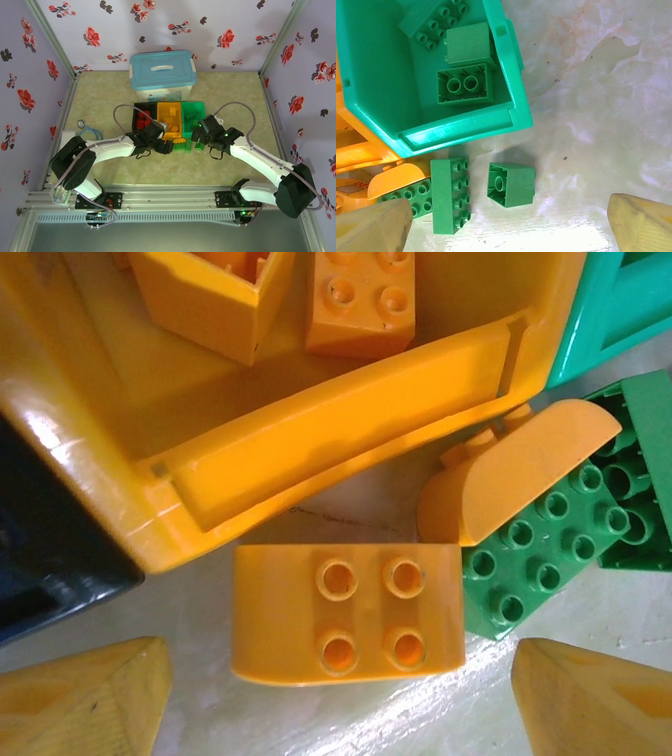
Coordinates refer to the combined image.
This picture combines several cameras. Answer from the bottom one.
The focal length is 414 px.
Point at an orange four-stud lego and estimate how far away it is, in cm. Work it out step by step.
Location: (347, 614)
Opposite edges: (233, 613), (462, 613)
Size in the image = 462 - 233 = 229 px
Actual size ≈ 5.7 cm
Distance = focal length × actual size / size in the image = 414 × 5.7 / 229 = 10.3 cm
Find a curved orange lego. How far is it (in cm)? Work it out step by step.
Location: (515, 468)
Opposite edges: (419, 532), (586, 401)
Size in the image = √((586 - 419)² + (532 - 401)²) = 212 px
Actual size ≈ 6.4 cm
Distance = focal length × actual size / size in the image = 414 × 6.4 / 212 = 12.5 cm
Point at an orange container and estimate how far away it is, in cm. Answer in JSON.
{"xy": [347, 453], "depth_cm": 10.2}
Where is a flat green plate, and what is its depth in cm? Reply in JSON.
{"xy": [536, 556], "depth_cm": 12.8}
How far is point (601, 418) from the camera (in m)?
0.124
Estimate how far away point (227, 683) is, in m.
0.123
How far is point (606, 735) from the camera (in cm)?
6.3
